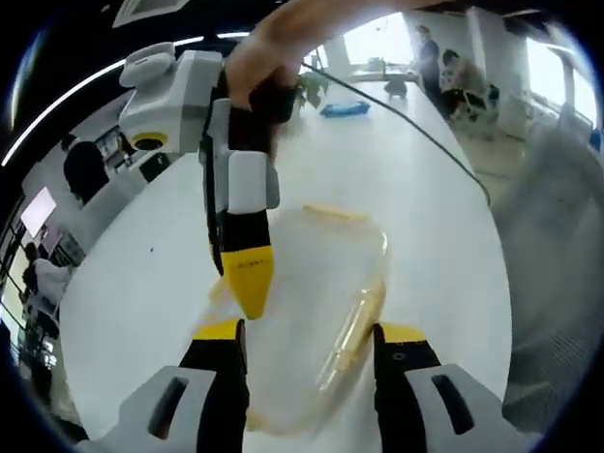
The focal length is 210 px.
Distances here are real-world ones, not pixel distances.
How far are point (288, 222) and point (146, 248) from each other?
369mm

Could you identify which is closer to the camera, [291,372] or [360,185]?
[291,372]

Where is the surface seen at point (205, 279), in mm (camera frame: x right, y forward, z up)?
(-141, 270, -76)

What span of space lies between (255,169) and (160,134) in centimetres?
7.0

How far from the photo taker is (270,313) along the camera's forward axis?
0.209m

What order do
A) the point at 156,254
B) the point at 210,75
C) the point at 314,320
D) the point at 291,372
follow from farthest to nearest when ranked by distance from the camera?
1. the point at 156,254
2. the point at 314,320
3. the point at 291,372
4. the point at 210,75

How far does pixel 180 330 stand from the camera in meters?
0.214

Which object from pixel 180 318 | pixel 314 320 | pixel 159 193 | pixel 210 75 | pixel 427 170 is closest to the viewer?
pixel 210 75

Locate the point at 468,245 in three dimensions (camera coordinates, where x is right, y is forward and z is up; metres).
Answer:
(0.203, 0.190, -0.023)

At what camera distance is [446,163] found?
0.315m

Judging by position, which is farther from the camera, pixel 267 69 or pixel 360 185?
pixel 360 185

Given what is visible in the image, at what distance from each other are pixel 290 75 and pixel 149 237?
1.663 feet

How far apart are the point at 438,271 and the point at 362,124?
1.677 feet

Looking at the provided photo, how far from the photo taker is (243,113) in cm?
11.3

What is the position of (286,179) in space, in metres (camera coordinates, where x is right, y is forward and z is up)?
(-0.032, 0.406, 0.095)

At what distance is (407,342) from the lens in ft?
0.248

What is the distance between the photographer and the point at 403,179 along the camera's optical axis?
312mm

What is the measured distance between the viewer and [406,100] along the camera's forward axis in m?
0.714

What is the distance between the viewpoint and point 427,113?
0.544 metres

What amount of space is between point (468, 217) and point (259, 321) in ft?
0.995

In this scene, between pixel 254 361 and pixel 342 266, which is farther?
pixel 342 266

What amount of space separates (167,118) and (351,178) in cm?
31.0

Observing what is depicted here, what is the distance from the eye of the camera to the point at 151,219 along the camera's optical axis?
0.497m
